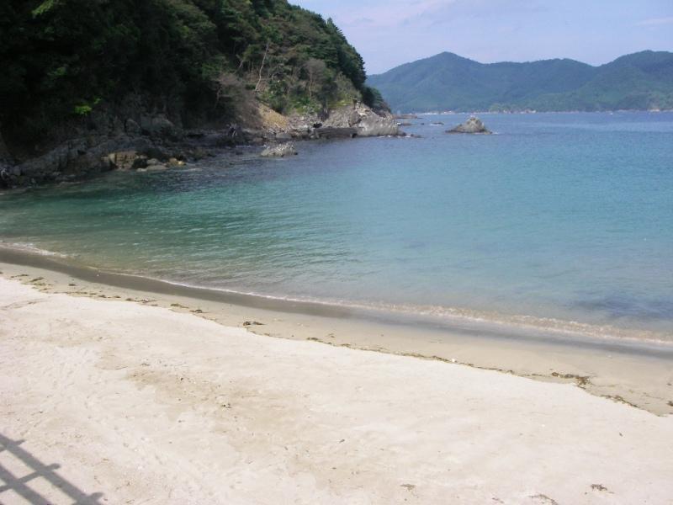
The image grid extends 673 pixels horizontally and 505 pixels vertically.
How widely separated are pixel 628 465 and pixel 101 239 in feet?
54.2

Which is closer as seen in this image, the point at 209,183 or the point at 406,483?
the point at 406,483

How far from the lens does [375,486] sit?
4.95 meters

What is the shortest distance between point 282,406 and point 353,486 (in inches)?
68.0

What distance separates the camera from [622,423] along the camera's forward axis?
20.0 feet

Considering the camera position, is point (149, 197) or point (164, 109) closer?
point (149, 197)

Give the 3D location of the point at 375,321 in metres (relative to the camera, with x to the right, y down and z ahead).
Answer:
(0.74, 1.29, 10.55)

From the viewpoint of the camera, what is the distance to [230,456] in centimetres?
542

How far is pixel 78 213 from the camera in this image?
22.6 meters

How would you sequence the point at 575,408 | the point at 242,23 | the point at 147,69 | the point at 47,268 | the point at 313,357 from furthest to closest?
the point at 242,23, the point at 147,69, the point at 47,268, the point at 313,357, the point at 575,408

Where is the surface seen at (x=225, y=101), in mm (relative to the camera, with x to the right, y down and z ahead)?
(-12339, -16843, 62594)

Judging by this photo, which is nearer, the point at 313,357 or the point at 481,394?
the point at 481,394

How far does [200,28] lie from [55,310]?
5847 cm

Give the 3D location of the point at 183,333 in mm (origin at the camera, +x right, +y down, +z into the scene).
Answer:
(-2459, 1308, 9039)

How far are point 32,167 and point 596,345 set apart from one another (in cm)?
3222

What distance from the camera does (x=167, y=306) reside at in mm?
11219

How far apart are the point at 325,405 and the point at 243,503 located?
191 cm

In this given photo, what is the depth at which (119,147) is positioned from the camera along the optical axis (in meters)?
39.2

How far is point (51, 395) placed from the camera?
6.68 metres

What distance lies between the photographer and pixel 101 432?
5832mm

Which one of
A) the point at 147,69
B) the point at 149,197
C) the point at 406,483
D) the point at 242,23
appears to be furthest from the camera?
the point at 242,23

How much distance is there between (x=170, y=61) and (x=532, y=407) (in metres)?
53.8

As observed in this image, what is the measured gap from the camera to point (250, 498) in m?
4.78
